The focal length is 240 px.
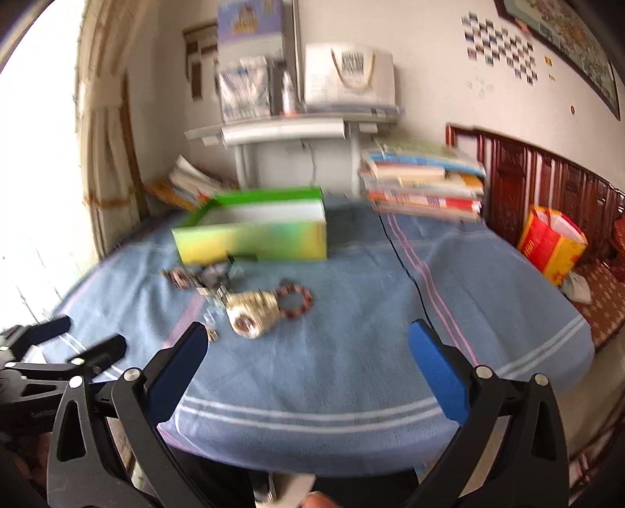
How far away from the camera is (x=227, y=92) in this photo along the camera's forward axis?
0.49 meters

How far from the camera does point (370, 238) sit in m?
0.47

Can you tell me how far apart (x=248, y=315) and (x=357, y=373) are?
138mm

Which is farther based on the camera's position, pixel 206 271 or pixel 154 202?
pixel 154 202

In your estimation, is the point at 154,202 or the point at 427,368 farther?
the point at 154,202

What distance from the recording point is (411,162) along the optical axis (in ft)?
1.56

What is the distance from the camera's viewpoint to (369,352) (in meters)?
0.25

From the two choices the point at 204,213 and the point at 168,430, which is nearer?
the point at 168,430

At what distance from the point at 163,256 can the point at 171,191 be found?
282 mm

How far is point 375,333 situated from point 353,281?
0.11 meters

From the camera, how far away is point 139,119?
52.4 cm

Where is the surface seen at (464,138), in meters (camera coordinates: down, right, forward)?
(-0.401, 0.541, 0.640)

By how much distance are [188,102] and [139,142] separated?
217 mm

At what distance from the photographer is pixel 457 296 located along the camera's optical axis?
0.31 meters

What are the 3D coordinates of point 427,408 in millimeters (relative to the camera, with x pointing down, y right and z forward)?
(152, 116, 179)

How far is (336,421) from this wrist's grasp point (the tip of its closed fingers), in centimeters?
13.3

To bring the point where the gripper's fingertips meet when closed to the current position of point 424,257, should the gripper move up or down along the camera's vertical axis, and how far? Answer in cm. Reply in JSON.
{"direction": "up", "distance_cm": 3.0}

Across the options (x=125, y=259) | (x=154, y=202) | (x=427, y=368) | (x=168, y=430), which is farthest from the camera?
(x=154, y=202)

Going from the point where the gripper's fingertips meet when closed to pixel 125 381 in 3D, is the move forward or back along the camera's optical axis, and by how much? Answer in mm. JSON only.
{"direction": "back", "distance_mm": 75}

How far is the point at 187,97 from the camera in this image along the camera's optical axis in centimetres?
61.0

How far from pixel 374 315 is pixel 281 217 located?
1.133ft

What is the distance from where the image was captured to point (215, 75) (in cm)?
57.9

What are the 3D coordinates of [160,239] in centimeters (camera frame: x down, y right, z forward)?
(-3.6, -38.2, 53.5)

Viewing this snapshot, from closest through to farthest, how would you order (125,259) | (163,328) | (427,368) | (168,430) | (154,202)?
(427,368)
(168,430)
(163,328)
(125,259)
(154,202)

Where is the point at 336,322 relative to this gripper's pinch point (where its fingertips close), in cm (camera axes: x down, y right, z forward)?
(5.1, 3.4, 16.6)

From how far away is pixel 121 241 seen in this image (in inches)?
20.68

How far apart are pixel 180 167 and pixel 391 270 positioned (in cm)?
60.1
